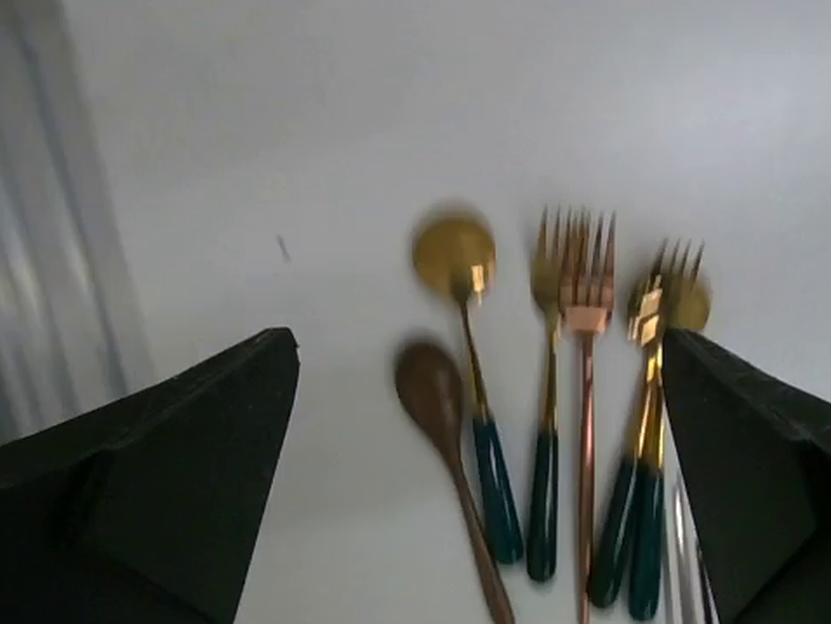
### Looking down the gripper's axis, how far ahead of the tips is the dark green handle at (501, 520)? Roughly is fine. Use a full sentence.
For the fingertips to be even with the dark green handle at (501, 520), the arm must advance 3 centimetres.

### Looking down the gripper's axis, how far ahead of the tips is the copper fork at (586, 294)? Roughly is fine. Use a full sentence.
For the fingertips to be even with the copper fork at (586, 294), the arm must advance 12 centimetres.

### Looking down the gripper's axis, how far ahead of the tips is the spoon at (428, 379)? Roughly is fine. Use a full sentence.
For the fingertips to be even with the spoon at (428, 379), the arm must advance 9 centimetres.

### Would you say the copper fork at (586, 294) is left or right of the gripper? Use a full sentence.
To line up with the copper fork at (586, 294), the gripper must shift right.

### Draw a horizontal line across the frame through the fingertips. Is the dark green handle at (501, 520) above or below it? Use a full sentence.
The dark green handle at (501, 520) appears below the fingertips in the frame.

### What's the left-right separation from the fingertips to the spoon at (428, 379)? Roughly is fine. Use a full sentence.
The lateral offset of the spoon at (428, 379) from the gripper fingertips is 3 centimetres to the left.

